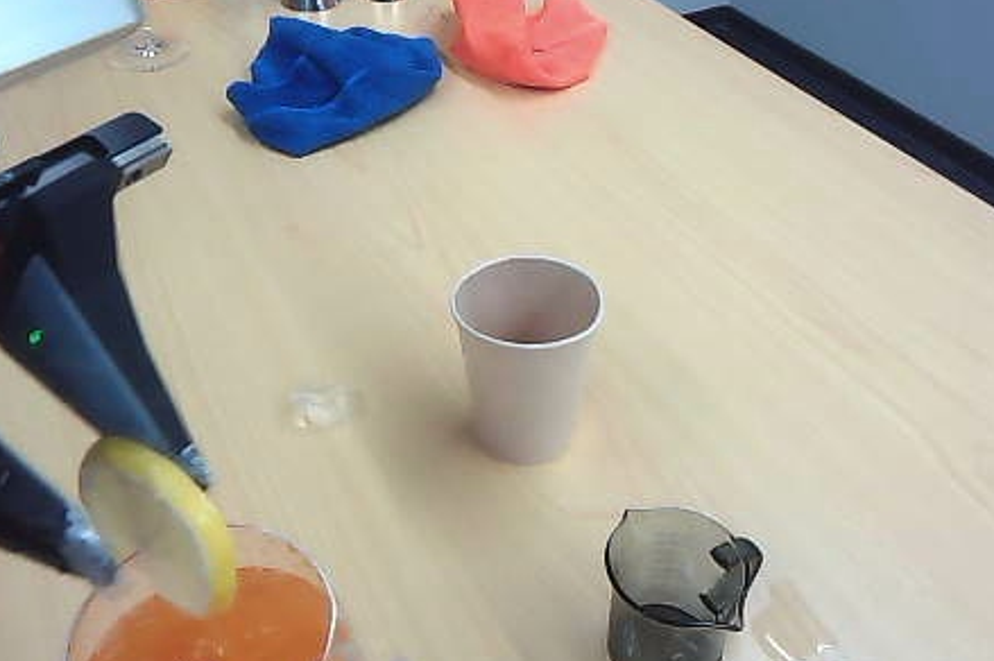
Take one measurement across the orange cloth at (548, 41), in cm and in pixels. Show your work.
Real span ≈ 13.4 cm
Edge pixels: (455, 22), (602, 52)
Span in the image = √((602 - 455)² + (52 - 22)²) = 150 px
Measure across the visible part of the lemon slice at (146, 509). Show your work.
Real span ≈ 5.2 cm
Edge pixels: (91, 446), (228, 603)
Span in the image = √((228 - 91)² + (603 - 446)²) = 208 px
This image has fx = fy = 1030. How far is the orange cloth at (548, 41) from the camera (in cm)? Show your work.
Depth = focal length · real span / span in the image = 1030 · 13.4 / 150 = 92.0 cm
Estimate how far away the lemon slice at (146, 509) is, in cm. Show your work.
Depth = focal length · real span / span in the image = 1030 · 5.2 / 208 = 25.8 cm
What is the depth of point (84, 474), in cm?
26.1
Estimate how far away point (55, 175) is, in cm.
24.6
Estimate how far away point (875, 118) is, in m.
2.41
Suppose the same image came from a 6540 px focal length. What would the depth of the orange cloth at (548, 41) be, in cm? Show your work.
Depth = focal length · real span / span in the image = 6540 · 13.4 / 150 = 584.2 cm
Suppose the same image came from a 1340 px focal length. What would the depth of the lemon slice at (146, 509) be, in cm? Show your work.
Depth = focal length · real span / span in the image = 1340 · 5.2 / 208 = 33.5 cm
